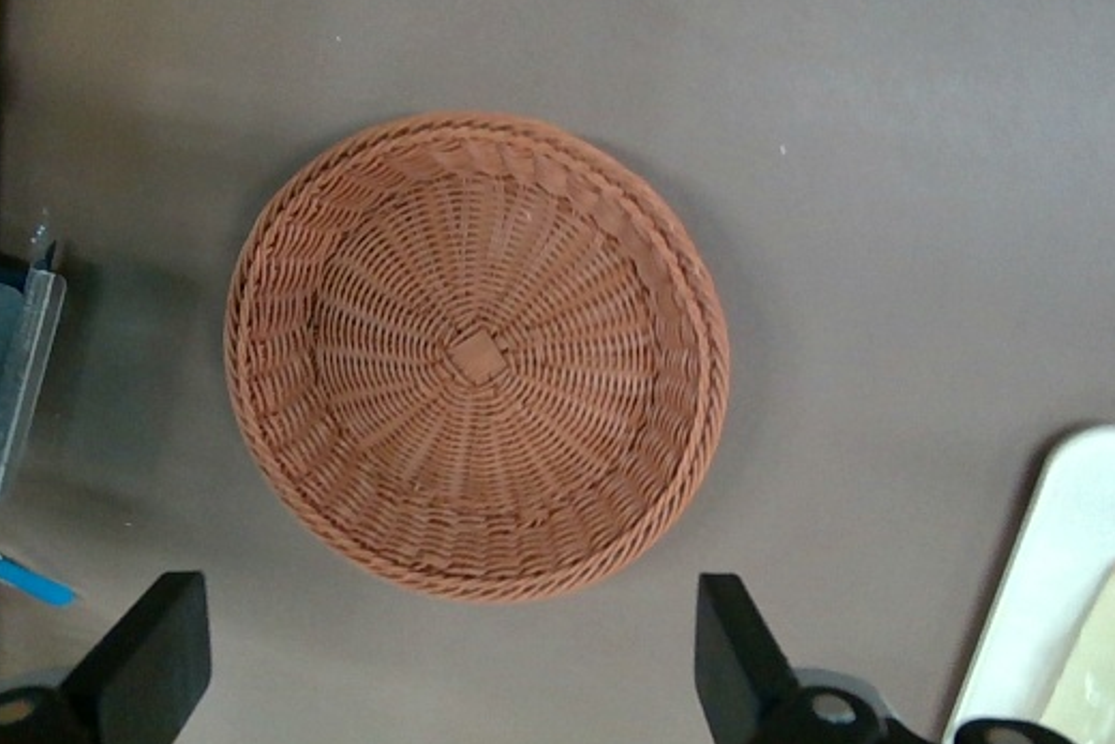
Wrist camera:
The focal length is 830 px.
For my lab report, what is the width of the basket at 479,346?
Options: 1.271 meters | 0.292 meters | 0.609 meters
0.292 meters
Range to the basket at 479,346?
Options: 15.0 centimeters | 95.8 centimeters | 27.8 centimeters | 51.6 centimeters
51.6 centimeters
